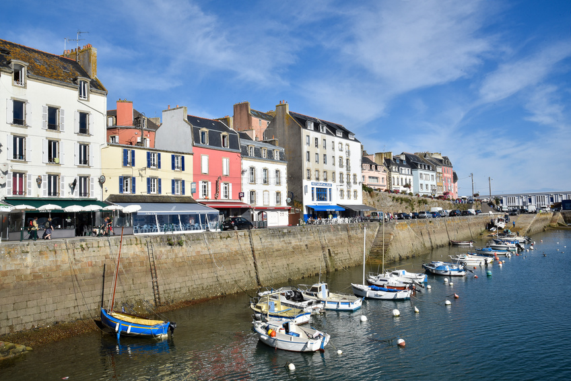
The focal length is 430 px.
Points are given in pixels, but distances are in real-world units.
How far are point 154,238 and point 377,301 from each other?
16.4m

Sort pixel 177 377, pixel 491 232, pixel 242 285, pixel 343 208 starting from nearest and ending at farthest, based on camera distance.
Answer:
pixel 177 377
pixel 242 285
pixel 343 208
pixel 491 232

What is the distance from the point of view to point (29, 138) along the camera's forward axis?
3198cm

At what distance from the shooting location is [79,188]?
3441cm

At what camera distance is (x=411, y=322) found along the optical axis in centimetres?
2600

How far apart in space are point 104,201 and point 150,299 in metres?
11.5

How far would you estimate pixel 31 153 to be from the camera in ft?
105

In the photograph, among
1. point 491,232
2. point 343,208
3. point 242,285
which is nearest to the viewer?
point 242,285

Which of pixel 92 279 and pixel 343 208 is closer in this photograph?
pixel 92 279

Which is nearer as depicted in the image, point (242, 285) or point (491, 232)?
point (242, 285)

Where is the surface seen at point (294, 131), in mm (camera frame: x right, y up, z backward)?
(1200, 7780, -57375)

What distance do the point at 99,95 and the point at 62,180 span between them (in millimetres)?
7813

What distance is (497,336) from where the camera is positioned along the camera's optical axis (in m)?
23.3

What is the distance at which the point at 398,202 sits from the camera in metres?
79.6

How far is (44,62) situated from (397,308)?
108 feet

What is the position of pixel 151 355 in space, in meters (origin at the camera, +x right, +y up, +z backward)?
(-6.36, -7.84, -20.69)

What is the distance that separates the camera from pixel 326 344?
71.9 ft

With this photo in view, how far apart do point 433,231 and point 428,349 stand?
43987 millimetres

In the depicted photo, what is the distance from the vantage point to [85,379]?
1797 cm

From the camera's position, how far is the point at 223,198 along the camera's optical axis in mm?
44375

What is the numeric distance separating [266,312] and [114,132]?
119 ft

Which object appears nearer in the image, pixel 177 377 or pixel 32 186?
pixel 177 377

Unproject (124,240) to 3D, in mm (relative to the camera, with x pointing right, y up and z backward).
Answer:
(-10103, -3143, -27219)
